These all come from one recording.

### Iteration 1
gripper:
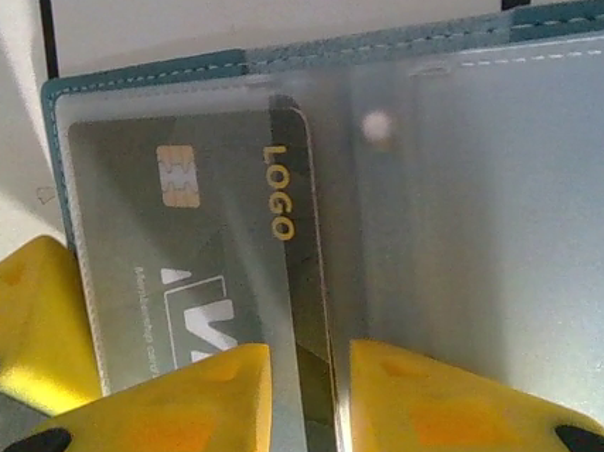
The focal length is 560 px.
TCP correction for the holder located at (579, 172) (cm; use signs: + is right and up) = (4, 4)
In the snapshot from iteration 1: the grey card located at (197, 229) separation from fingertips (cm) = 3

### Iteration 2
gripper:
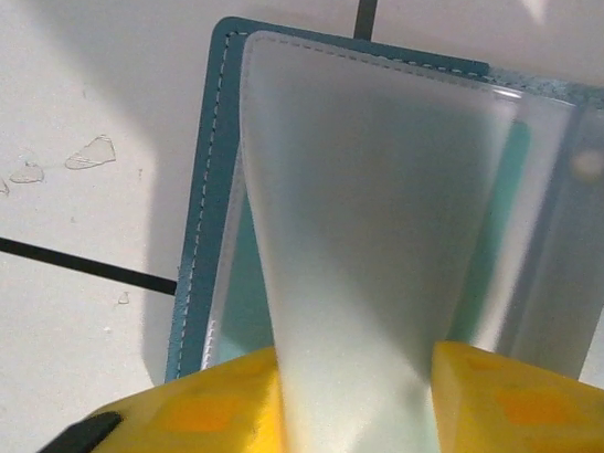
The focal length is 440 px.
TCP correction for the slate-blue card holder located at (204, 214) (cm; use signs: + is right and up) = (-4, 2)
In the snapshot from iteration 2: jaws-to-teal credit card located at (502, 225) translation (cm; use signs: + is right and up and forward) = (3, 3, 1)

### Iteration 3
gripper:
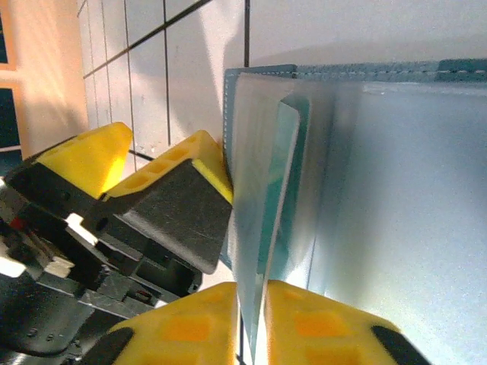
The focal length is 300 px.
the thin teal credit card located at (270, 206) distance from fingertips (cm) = 3

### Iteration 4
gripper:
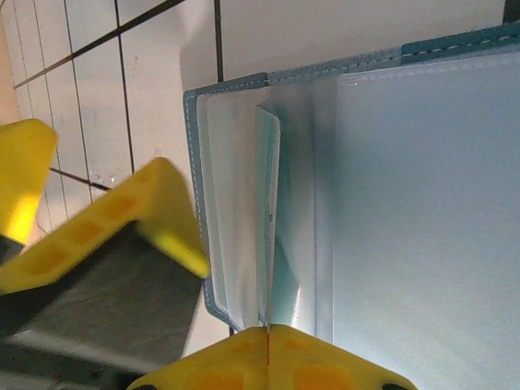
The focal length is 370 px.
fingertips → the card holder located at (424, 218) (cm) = 5

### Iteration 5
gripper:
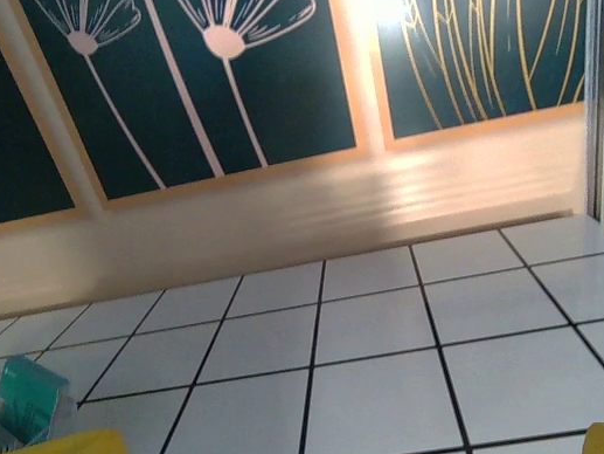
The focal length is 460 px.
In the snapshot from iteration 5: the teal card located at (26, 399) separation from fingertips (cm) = 28
